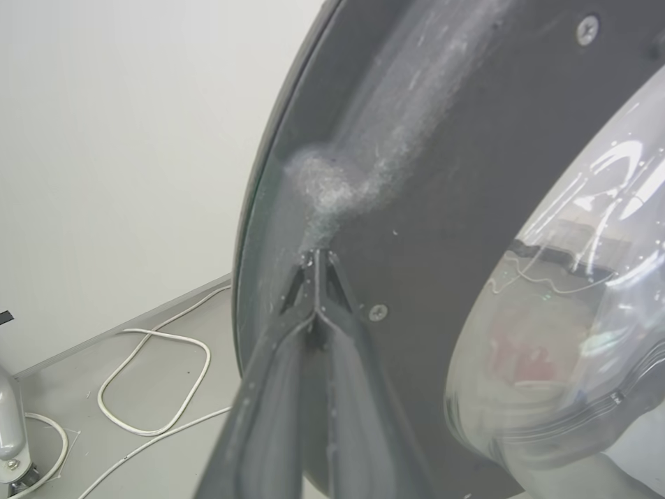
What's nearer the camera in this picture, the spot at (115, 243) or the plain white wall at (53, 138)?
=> the plain white wall at (53, 138)
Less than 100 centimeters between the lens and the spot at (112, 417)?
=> yes
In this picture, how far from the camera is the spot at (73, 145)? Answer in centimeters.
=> about 70.1 centimeters
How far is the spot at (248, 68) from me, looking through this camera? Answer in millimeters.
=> about 792 millimeters
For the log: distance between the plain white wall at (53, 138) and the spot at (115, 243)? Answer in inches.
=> about 10.7 inches
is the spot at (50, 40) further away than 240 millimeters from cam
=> yes
